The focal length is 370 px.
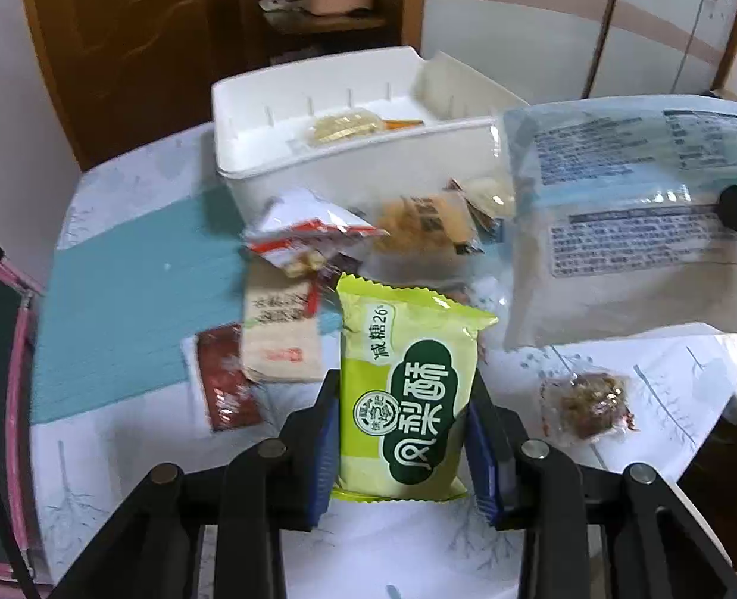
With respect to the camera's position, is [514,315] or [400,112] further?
[400,112]

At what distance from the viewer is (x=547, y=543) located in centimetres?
4.8

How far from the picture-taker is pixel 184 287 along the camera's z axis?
302 millimetres

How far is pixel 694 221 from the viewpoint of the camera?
4.01 inches

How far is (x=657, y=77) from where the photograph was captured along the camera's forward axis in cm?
105.4

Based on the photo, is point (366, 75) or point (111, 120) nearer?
point (366, 75)

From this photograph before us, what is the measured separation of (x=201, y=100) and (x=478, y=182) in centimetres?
137.6

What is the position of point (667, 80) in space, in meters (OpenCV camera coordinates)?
(1.428, -1.064, 1.079)

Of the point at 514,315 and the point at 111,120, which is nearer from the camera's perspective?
the point at 514,315

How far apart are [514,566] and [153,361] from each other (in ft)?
0.991

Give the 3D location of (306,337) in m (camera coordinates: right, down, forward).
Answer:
(-0.044, 0.027, 0.258)

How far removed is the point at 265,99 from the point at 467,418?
47.2cm

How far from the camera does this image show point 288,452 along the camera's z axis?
0.079 m

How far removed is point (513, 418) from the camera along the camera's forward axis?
91mm

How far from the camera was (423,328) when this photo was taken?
10.2cm

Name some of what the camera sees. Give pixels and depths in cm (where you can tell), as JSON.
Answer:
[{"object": "small green snack packet", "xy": [406, 397], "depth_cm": 10.1}, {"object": "small clear-wrapped snack", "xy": [590, 403]}, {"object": "white leaf-print tablecloth", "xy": [430, 570], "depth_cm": 17.5}, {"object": "white bin", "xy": [352, 153], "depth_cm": 28.0}]

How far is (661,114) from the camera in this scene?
0.347ft

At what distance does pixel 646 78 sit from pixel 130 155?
1869mm
